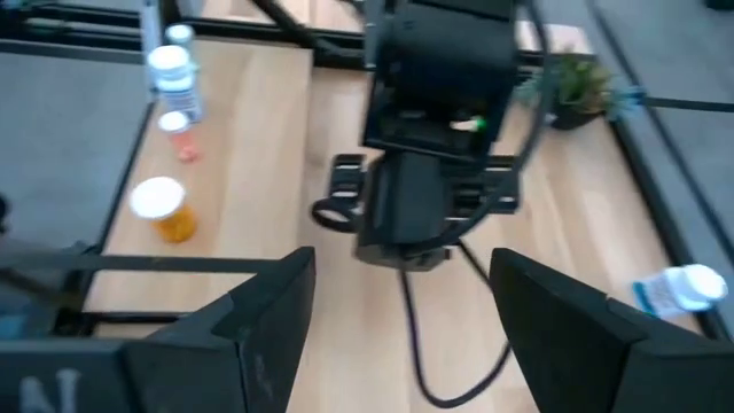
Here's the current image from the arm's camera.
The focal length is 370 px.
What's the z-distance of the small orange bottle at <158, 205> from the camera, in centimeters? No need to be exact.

34

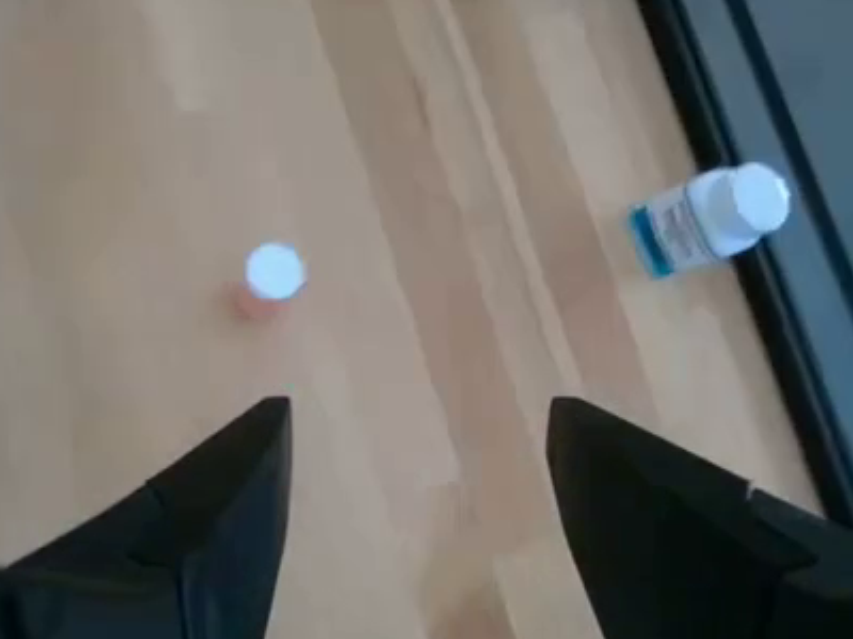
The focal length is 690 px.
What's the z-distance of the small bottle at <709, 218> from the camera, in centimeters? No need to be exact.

39

